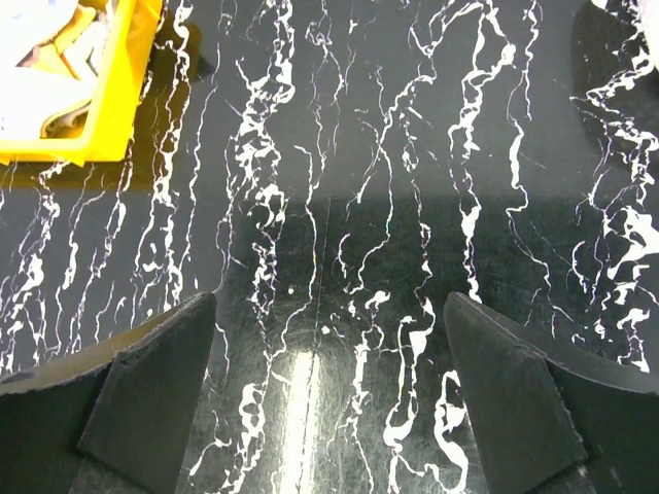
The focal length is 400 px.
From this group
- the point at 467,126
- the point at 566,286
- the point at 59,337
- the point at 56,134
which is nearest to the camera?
the point at 566,286

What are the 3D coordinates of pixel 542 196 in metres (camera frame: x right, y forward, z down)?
(0.171, 0.329, -0.046)

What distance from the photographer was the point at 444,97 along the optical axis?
37.2 cm

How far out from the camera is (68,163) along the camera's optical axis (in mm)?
490

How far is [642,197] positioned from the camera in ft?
1.01

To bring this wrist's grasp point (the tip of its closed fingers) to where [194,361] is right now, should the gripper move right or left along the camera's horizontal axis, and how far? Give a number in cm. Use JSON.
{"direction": "left", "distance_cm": 4.3}

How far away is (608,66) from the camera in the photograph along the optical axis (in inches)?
13.28

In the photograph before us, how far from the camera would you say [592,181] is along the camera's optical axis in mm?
321

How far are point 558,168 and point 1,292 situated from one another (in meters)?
0.61

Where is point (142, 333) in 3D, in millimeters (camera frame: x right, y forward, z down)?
(-49, 104, 21)

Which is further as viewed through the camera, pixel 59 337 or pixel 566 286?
pixel 59 337

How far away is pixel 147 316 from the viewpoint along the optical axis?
40.9 centimetres

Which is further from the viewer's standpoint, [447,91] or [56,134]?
[56,134]

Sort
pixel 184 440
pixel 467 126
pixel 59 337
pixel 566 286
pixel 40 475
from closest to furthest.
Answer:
1. pixel 40 475
2. pixel 184 440
3. pixel 566 286
4. pixel 467 126
5. pixel 59 337

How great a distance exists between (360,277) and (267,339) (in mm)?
103

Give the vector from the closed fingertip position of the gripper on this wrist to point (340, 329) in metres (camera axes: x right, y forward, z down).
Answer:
(0.008, 0.202, 0.049)

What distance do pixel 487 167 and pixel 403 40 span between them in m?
0.16

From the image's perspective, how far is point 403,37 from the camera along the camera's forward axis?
39.9 centimetres

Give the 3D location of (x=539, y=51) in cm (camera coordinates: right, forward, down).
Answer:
(18.4, 35.7, -17.9)

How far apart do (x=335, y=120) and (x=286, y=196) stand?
8.9cm

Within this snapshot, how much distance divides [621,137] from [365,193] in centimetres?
21.3

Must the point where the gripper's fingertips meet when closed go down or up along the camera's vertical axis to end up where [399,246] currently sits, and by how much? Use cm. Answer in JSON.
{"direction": "up", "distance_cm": 2.4}

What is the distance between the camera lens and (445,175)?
356 mm

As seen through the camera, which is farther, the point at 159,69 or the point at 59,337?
the point at 159,69

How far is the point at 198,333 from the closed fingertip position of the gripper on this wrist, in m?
0.05

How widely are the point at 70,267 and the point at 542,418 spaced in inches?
19.82

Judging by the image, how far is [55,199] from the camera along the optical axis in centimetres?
48.3
